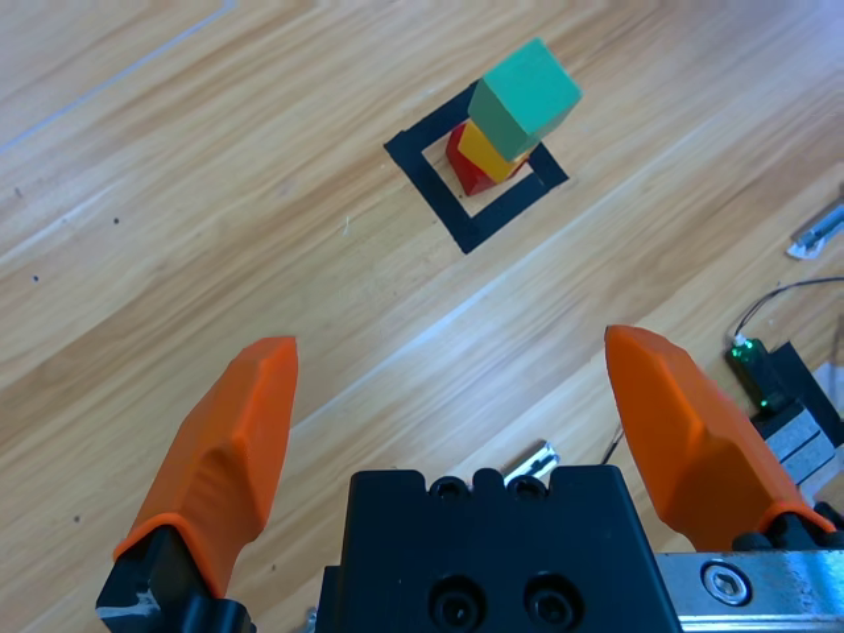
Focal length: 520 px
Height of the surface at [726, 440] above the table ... 28.9 cm
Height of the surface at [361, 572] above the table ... 30.7 cm
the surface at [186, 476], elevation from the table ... 28.6 cm
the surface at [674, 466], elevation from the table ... 27.6 cm
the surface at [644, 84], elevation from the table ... 0.0 cm
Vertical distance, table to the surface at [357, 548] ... 30.4 cm
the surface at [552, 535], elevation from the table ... 30.5 cm
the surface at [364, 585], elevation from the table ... 30.8 cm
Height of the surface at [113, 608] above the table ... 30.2 cm
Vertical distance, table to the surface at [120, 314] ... 0.0 cm
